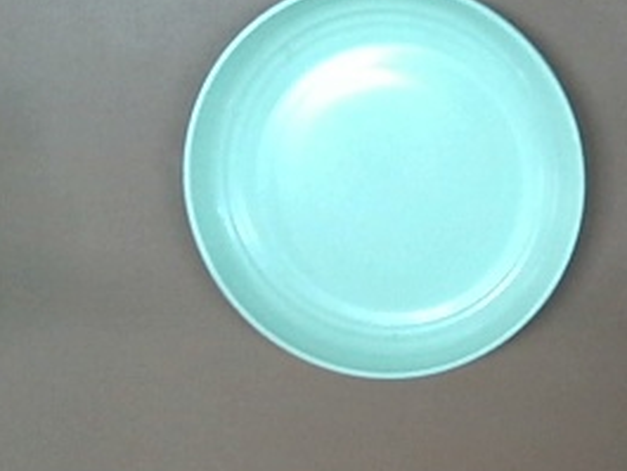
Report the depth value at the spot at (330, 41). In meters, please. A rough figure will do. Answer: It's about 0.47 m away.
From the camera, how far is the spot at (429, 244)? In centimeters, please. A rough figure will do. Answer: It's 48 cm away.
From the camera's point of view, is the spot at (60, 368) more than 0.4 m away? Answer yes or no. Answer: yes
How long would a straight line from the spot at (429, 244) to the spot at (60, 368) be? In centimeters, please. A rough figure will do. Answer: I get 22 cm.
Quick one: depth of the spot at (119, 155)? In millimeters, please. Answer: That's 509 mm.
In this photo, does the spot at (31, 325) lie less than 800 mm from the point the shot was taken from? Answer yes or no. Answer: yes
